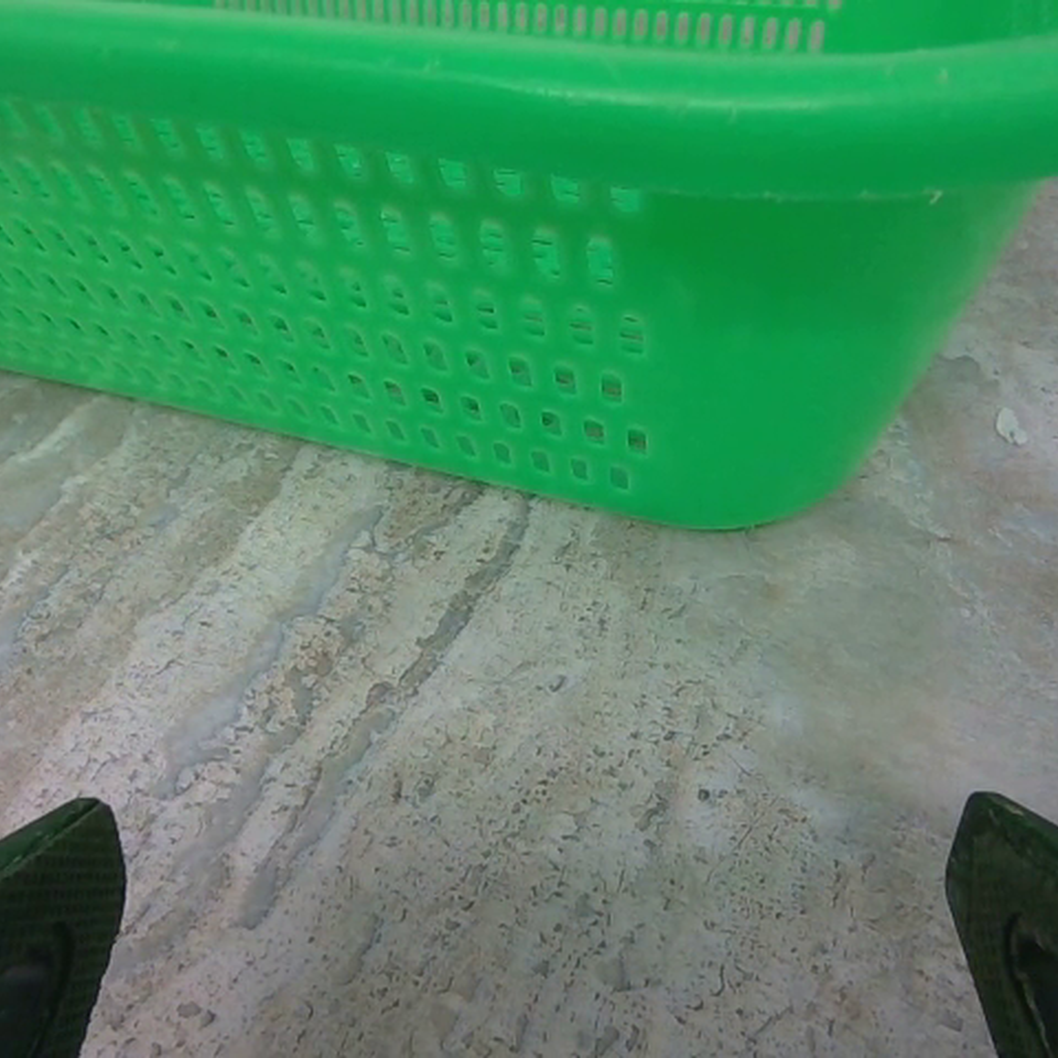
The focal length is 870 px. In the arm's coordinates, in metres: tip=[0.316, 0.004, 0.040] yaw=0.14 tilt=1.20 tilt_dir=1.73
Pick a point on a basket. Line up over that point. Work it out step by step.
Basket: pixel (635, 258)
Going straight down, the gripper lands at: (550, 939)
Error right in the image ≈ 0.015 m
Error up in the image ≈ 0.056 m
Image right, in the arm's axes = (cos(yaw), sin(yaw)) = (cos(0.14), sin(0.14)) = (0.990, 0.140)
Image up, in the arm's axes = (-sin(yaw), cos(yaw)) = (-0.140, 0.990)
Move = error right * image right + error up * image up = 0.015 * (0.990, 0.140) + 0.056 * (-0.140, 0.990) = (0.007, 0.058) m
New position = tip + move = (0.316, 0.004) + (0.007, 0.058) = (0.323, 0.062) m
Distance to move = sqrt(0.007^2 + 0.058^2) = 0.058 m
Lined up already (within 0.02 m)? 0.058 >= 0.02, so no
